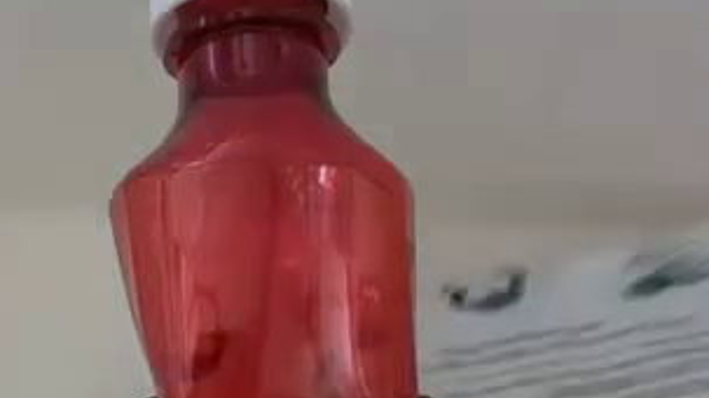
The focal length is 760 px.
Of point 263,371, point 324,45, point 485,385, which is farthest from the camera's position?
point 485,385

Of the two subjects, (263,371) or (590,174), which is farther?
(590,174)

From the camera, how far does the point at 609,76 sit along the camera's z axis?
0.260 m

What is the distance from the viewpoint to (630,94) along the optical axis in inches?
10.13

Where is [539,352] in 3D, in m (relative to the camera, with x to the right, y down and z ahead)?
(0.053, 0.045, 0.230)

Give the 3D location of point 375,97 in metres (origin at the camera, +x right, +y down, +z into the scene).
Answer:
(0.005, -0.033, 0.261)

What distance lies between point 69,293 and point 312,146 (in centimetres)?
17.8

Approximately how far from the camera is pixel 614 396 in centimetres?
22.4

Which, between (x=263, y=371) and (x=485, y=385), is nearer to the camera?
(x=263, y=371)

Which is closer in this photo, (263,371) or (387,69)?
(263,371)

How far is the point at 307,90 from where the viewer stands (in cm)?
9.8

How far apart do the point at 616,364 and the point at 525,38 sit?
0.351 ft

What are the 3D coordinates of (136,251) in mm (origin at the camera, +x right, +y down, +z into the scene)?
(-27, 6, 91)

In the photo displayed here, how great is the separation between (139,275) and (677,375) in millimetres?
183

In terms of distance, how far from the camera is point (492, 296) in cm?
23.7

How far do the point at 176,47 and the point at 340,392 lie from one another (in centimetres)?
4.9

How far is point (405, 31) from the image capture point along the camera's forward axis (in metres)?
0.269

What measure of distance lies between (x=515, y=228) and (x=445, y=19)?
0.247 feet

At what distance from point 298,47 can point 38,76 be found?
0.208 metres

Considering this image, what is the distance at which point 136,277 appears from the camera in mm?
91

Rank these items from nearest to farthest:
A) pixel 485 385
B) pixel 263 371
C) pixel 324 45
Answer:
pixel 263 371
pixel 324 45
pixel 485 385

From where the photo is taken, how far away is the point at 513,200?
0.809 feet

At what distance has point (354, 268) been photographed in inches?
3.50
